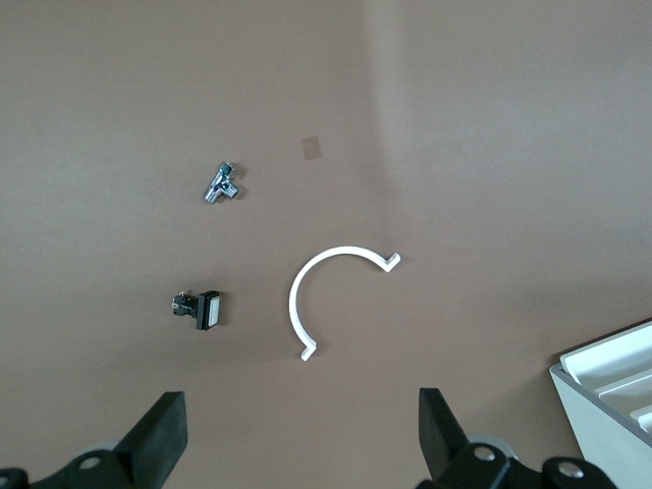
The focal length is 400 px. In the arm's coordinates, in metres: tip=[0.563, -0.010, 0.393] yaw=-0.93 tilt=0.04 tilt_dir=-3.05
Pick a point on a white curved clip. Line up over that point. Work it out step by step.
White curved clip: at (388, 264)
Going straight down, the gripper lands at: (328, 258)
Gap right in the image ≈ 0.083 m
Gap up in the image ≈ -0.008 m
Image right, in the arm's axes = (cos(yaw), sin(yaw)) = (cos(-0.93), sin(-0.93)) = (0.598, -0.802)
Image up, in the arm's axes = (-sin(yaw), cos(yaw)) = (0.802, 0.598)
Move = gap right · image right + gap up · image up = 0.083 · (0.598, -0.802) + (-0.008) · (0.802, 0.598) = (0.043, -0.071) m
New position = tip + move = (0.563, -0.010) + (0.043, -0.071) = (0.606, -0.081) m
Distance to move = √(0.043² + (-0.071)²) = 0.083 m
Already lined up (within 0.02 m)? 0.083 ≥ 0.02, so no
